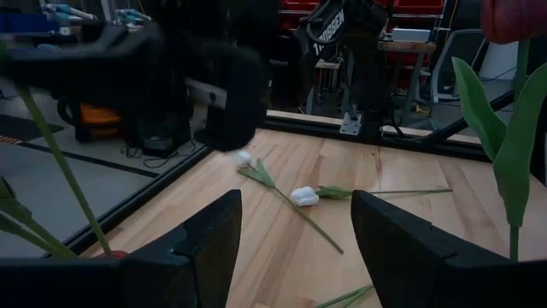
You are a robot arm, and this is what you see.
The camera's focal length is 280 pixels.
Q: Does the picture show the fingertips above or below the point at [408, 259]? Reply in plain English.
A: In the picture, the fingertips are above the point at [408, 259].
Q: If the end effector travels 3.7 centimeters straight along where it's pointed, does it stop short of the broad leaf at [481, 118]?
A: Yes
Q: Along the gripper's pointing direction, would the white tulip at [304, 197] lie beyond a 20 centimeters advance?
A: Yes
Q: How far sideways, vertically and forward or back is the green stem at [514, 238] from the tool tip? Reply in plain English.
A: Reaching the green stem at [514, 238] means the fingers travel 15 centimeters right, 6 centimeters down and 5 centimeters forward.
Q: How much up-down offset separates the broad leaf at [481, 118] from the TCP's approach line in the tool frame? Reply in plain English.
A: Viewed through the wrist-mounted camera, the broad leaf at [481, 118] is displaced vertically from the gripper's boresight by 2 centimeters up.
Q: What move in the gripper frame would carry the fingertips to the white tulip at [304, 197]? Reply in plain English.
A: The TCP reaches the white tulip at [304, 197] after a tool-frame translation of 4 centimeters right, 18 centimeters down and 35 centimeters forward.
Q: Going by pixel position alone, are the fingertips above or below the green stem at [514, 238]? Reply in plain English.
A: The fingertips appear above the green stem at [514, 238] in the image.
